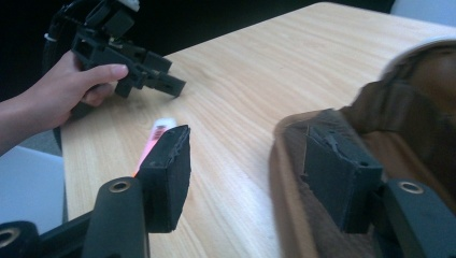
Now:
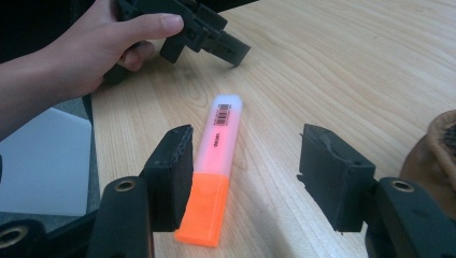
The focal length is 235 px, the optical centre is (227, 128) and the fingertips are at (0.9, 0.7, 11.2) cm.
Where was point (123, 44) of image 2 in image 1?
[83, 87]
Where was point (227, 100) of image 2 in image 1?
[164, 122]
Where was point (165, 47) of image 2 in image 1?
[118, 87]
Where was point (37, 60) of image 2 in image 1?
[15, 104]
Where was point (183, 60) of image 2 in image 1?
[136, 95]
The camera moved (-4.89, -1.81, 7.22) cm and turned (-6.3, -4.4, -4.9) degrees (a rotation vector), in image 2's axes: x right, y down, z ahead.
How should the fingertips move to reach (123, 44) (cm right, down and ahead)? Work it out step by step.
Match in image 1: (83, 87)
Lens distortion: small
Corrected for the turn = (83, 87) rotated by (6.3, 4.4, 4.9) degrees = (108, 51)
Parallax in x = 108 - 123 = -15 px
Pixels from centre = 108 - 227 = -119 px
Depth = (focal length × move right - pixels from centre × move ahead) / parallax = (235 × (-4.89) - (-119) × 7.22) / (-15) = (-1149.15 - (-859.18)) / (-15) = -289.97 / (-15) = 19.3 cm
Right of the camera = (x - centre x) × depth / focal length = (123 - 227) × 19.3 / 235 = -8.5 cm
Down from the camera = (y - centre y) × depth / focal length = (44 - 128) × 19.3 / 235 = -6.9 cm
From the fingertips = (right, down, depth) - fingertips = (-8.5, -6.9, 19.3) - (0.9, 0.7, 11.2) = (-9.4, -7.6, 8.1) cm
Between the fingers? no
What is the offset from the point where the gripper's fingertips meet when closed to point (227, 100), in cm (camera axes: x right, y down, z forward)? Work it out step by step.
Match in image 1: (164, 122)
Lens distortion: small
Corrected for the turn = (164, 122) rotated by (6.3, 4.4, 4.9) degrees = (184, 92)
Parallax in x = 184 - 227 = -43 px
Pixels from centre = 184 - 227 = -43 px
Depth = (focal length × move right - pixels from centre × move ahead) / parallax = (235 × (-4.89) - (-43) × 7.22) / (-43) = (-1149.15 - (-310.46)) / (-43) = -838.69 / (-43) = 19.5 cm
Right of the camera = (x - centre x) × depth / focal length = (227 - 227) × 19.5 / 235 = 0.0 cm
Down from the camera = (y - centre y) × depth / focal length = (100 - 128) × 19.5 / 235 = -2.3 cm
From the fingertips = (right, down, depth) - fingertips = (0.0, -2.3, 19.5) - (0.9, 0.7, 11.2) = (-0.9, -3.0, 8.3) cm
Between the fingers? no
